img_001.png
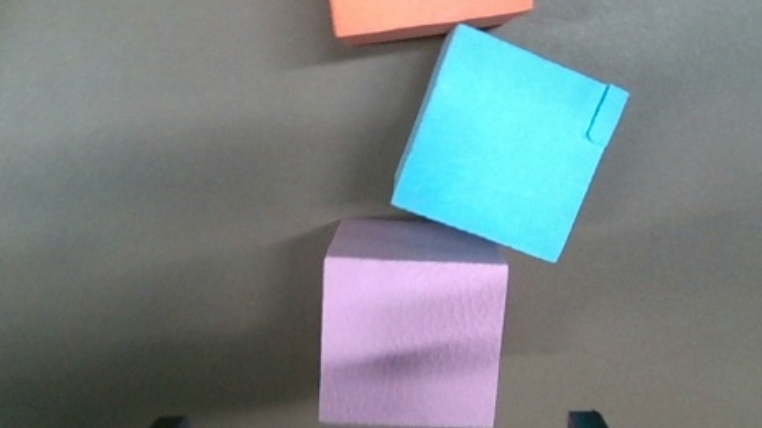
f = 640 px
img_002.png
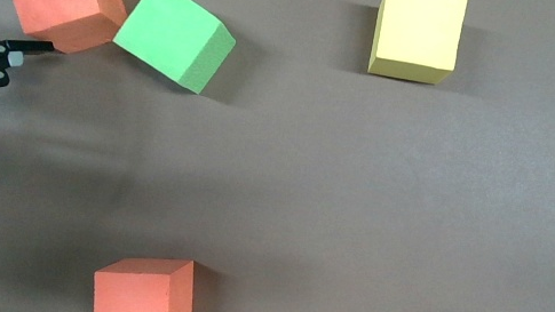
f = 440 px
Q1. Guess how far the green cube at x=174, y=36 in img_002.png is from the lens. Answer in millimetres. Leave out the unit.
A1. 338

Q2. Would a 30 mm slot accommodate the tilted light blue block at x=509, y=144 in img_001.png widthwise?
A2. No

